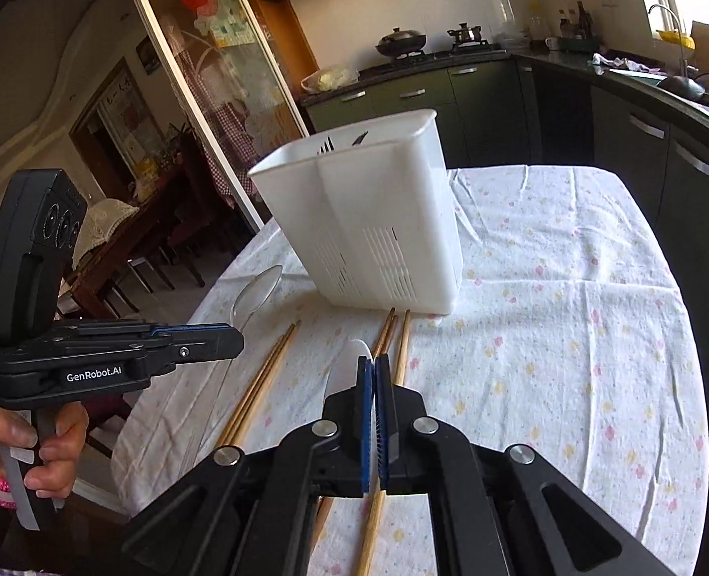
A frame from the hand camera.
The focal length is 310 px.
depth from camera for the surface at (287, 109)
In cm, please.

154.6 cm.

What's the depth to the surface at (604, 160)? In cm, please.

Roughly 65.2 cm from the viewpoint.

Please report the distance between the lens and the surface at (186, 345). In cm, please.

14.7 cm.

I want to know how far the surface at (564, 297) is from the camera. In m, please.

It's 0.216 m away.

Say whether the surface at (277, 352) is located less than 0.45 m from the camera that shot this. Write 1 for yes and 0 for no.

1

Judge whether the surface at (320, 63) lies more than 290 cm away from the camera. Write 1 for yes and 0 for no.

0

